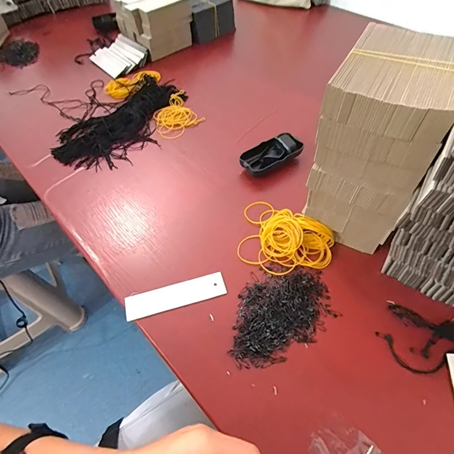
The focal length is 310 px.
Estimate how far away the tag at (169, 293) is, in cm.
39.1
